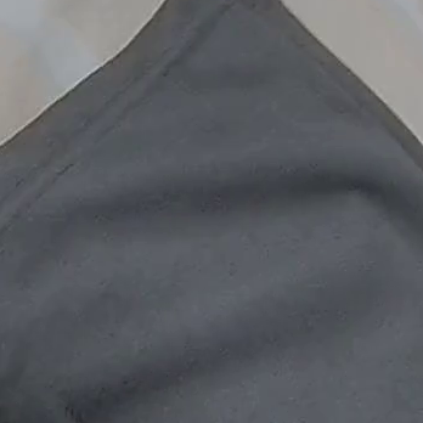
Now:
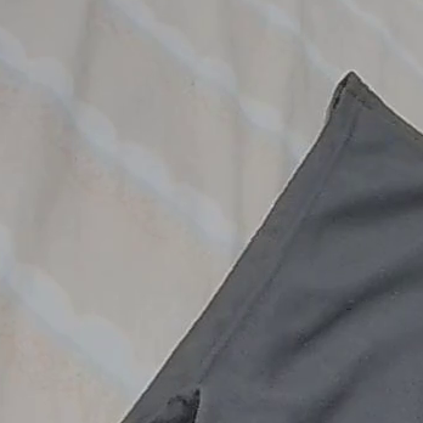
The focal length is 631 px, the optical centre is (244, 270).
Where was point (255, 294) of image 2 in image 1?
out of view
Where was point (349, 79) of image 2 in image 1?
out of view
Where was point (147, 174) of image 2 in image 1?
out of view
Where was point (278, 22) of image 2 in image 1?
out of view
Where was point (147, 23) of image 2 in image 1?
out of view
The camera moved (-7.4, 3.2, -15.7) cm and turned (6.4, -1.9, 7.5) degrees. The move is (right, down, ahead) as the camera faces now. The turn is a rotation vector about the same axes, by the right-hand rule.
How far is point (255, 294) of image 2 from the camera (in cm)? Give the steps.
Same point in image 1: out of view, so can't triangulate
Estimated depth: about 26.2 cm
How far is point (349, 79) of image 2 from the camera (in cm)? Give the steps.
Same point in image 1: out of view, so can't triangulate
Estimated depth: about 36.1 cm
